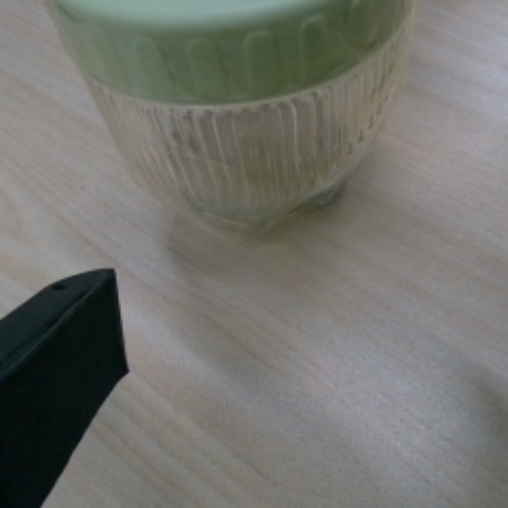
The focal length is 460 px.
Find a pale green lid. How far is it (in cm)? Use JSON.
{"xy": [193, 51], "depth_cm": 7.7}
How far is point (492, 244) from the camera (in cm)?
13.8
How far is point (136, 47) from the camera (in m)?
0.078
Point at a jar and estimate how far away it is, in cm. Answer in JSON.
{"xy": [242, 87], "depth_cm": 8.3}
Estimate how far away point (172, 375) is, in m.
0.121
